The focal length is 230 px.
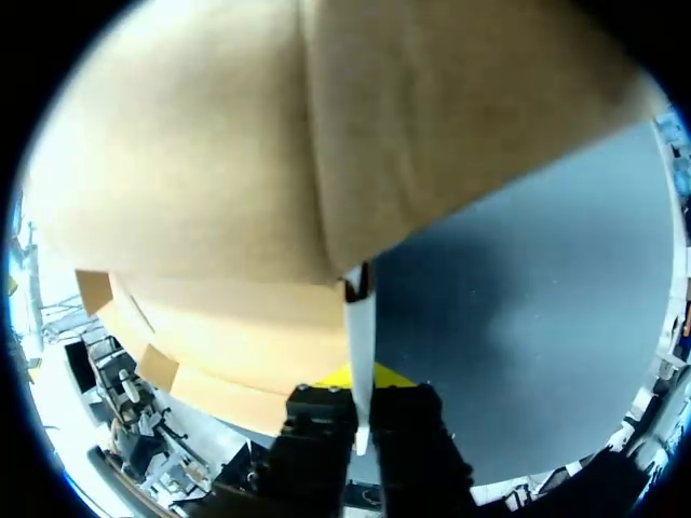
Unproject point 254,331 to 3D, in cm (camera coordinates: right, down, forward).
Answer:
(-5.5, 2.8, 10.6)

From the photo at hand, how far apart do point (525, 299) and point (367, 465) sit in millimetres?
197

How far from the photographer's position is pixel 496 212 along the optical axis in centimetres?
12.0

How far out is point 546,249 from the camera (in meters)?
0.12

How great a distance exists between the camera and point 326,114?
0.04 meters

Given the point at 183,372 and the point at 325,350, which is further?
the point at 183,372

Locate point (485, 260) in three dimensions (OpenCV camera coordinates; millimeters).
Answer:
(76, -10, 124)

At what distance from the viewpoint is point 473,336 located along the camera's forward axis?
0.13 metres

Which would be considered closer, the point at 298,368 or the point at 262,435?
the point at 298,368

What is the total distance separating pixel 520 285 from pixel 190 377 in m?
0.28

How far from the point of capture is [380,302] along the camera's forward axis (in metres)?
0.14

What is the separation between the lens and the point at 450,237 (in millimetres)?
127

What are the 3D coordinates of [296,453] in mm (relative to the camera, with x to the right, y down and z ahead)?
(-18, 48, 46)

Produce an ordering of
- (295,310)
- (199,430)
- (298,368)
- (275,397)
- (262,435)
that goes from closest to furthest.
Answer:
(295,310)
(298,368)
(275,397)
(262,435)
(199,430)

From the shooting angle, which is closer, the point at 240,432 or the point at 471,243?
the point at 471,243

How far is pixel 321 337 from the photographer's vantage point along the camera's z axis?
0.339ft

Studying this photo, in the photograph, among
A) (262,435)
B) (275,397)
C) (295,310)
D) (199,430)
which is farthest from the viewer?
(199,430)

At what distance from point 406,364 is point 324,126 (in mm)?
139

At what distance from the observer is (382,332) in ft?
0.46

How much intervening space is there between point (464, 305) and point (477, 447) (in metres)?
0.14

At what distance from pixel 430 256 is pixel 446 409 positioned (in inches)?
4.47

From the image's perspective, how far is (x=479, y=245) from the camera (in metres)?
0.12

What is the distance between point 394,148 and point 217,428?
82.25 inches
